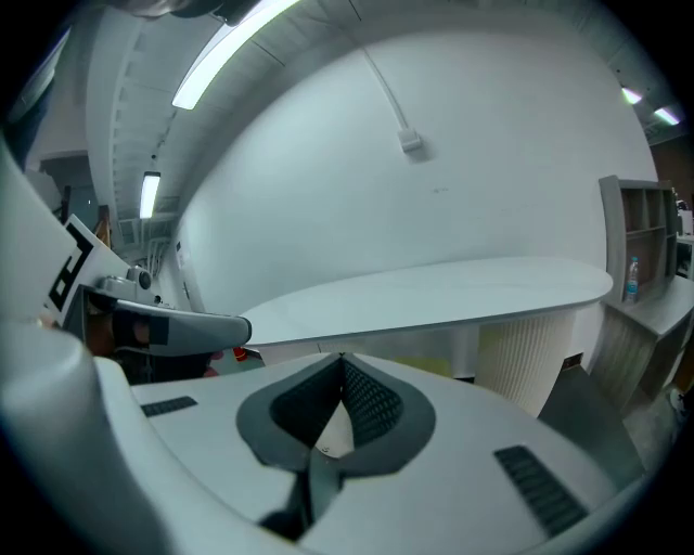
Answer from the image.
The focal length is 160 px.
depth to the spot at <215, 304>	190.0 cm
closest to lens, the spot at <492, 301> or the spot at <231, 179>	the spot at <492, 301>
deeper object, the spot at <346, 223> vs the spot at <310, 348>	the spot at <346, 223>
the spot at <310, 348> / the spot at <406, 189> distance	79.5 cm
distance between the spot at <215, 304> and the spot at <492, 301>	267.5 cm
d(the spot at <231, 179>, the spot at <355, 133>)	123.8 cm
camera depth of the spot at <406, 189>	71.7 cm
